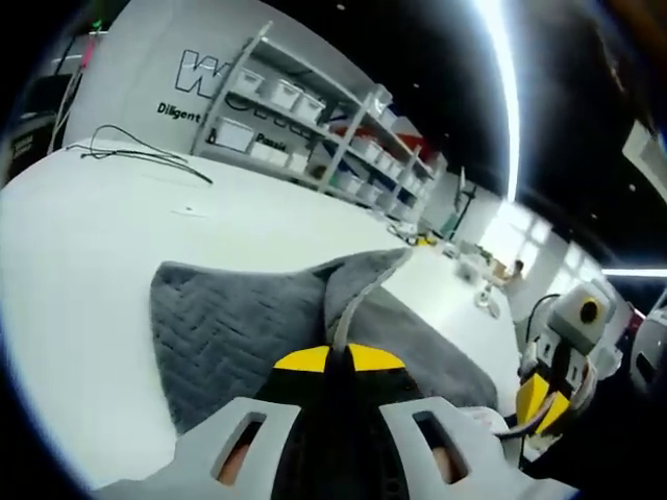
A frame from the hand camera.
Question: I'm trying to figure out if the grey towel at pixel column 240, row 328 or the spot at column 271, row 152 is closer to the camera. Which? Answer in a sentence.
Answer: Between the grey towel at pixel column 240, row 328 and the spot at column 271, row 152, the one that comes first in depth is the grey towel at pixel column 240, row 328.

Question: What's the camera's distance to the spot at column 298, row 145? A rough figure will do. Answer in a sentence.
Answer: From the lens, the spot at column 298, row 145 is about 9 ft away.

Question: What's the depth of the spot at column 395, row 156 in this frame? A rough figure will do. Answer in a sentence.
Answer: The estimated depth of the spot at column 395, row 156 from the camera is 13 ft.

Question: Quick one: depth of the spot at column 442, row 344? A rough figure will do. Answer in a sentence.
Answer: From the look of it, the spot at column 442, row 344 is 1 ft from the camera.

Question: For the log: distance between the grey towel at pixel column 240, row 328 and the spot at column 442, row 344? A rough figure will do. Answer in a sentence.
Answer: Measured in 3D, the distance from the grey towel at pixel column 240, row 328 to the spot at column 442, row 344 is 1 ft.

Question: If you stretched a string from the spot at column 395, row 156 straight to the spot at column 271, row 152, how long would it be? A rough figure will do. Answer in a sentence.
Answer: The segment joining the spot at column 395, row 156 and the spot at column 271, row 152 has a length of 9 ft.

